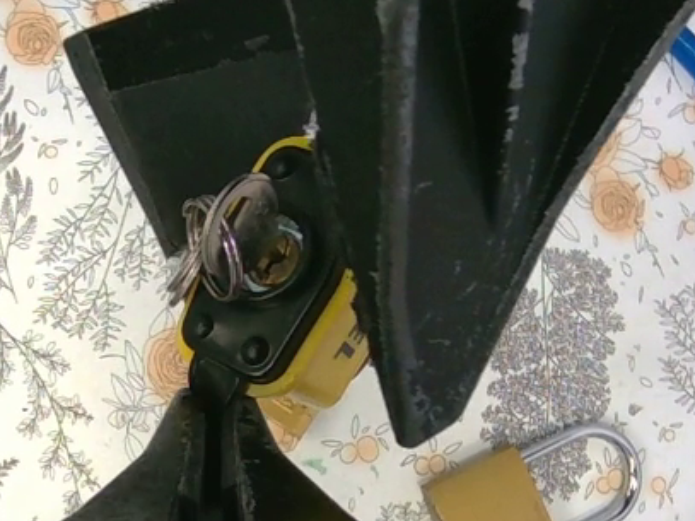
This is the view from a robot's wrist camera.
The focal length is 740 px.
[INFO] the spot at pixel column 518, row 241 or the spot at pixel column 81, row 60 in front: spot at pixel column 518, row 241
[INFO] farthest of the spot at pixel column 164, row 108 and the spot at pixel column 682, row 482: spot at pixel column 682, row 482
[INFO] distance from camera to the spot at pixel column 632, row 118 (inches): 16.8
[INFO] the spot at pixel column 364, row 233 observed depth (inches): 4.1
